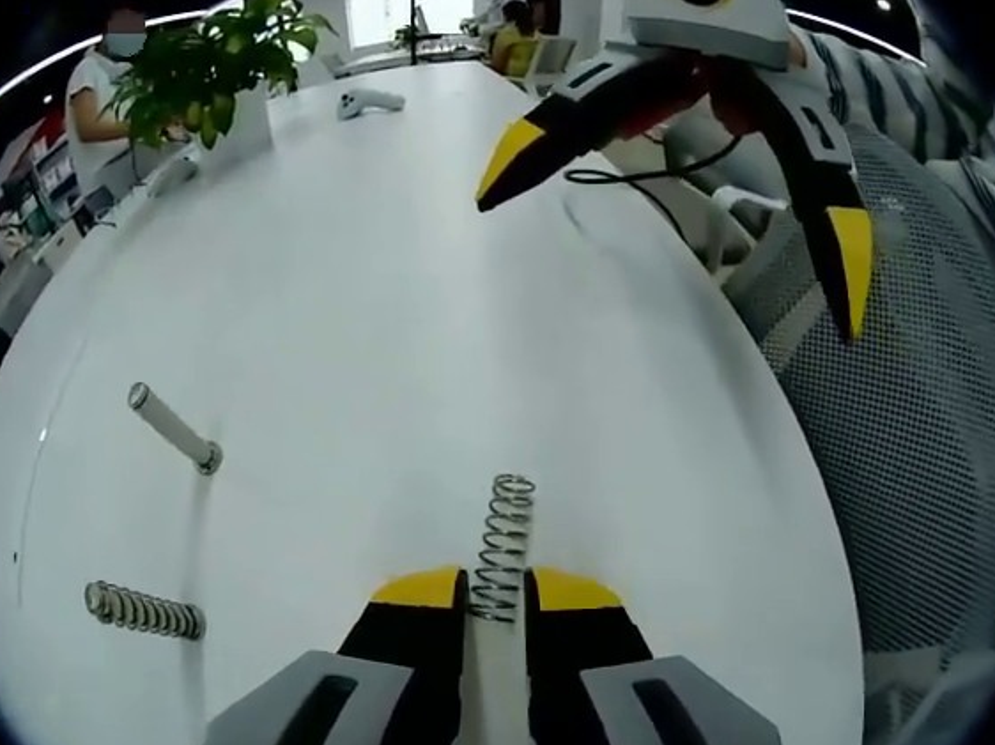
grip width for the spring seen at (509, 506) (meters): 0.015
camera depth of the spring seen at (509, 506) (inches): 5.4
